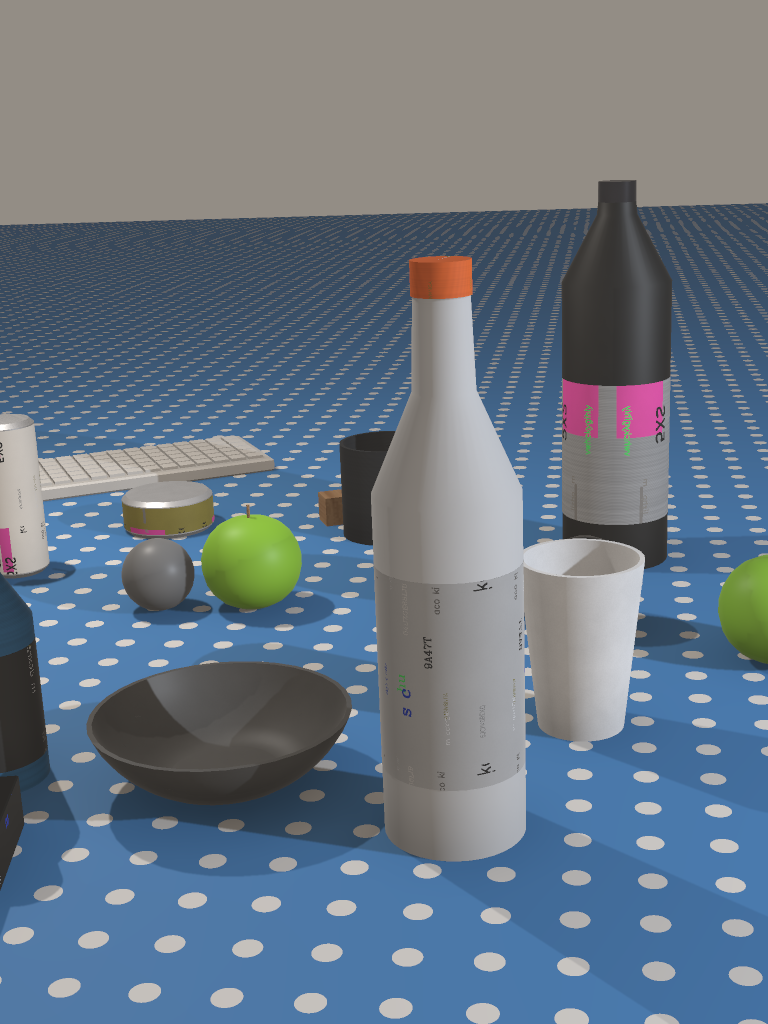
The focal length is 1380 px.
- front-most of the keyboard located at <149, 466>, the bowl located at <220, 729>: bowl
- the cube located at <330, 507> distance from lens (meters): 1.290
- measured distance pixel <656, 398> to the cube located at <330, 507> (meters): 0.337
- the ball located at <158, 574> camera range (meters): 1.057
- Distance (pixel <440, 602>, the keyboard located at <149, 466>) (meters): 0.859
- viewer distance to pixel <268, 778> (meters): 0.741
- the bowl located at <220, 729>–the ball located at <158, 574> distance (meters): 0.234
